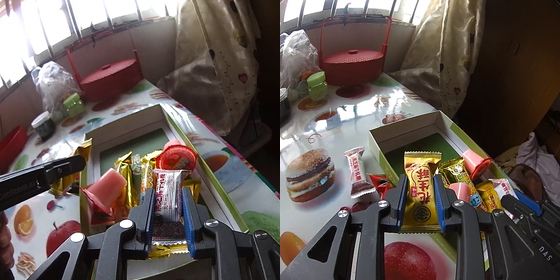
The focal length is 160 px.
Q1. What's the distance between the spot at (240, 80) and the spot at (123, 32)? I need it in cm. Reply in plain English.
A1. The estimated distance from the spot at (123, 32) to the spot at (240, 80) is 52.8 centimetres.

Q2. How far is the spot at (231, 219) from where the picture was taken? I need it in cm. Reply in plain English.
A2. The estimated depth of the spot at (231, 219) from the camera is 12.3 centimetres.

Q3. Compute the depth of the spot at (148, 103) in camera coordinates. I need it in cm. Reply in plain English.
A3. From the lens, the spot at (148, 103) is about 37.8 centimetres away.

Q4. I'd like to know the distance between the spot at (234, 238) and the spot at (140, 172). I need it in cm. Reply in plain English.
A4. Between the spot at (234, 238) and the spot at (140, 172), the distance is 15.5 centimetres.

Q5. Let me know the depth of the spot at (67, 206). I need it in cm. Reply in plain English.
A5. Along the camera's viewing axis, the spot at (67, 206) is 21.8 centimetres out.

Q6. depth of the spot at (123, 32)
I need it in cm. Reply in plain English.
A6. The estimated depth of the spot at (123, 32) from the camera is 59.7 centimetres.

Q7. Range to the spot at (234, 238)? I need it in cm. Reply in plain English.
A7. The distance from the camera to the spot at (234, 238) is 5.5 centimetres.

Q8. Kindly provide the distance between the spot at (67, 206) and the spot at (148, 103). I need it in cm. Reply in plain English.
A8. Taking depth into account, the spot at (67, 206) and the spot at (148, 103) are 28.1 centimetres apart.

